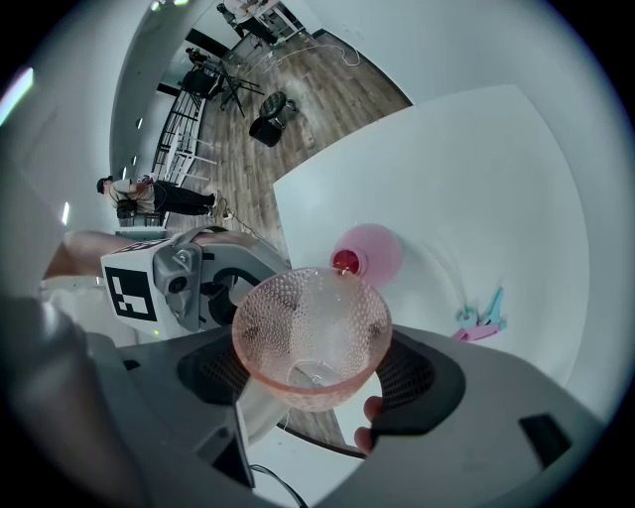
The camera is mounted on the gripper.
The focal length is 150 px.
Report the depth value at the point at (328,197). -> about 11.3 inches
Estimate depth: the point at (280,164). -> about 56.8 inches
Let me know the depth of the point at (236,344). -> about 2.3 inches
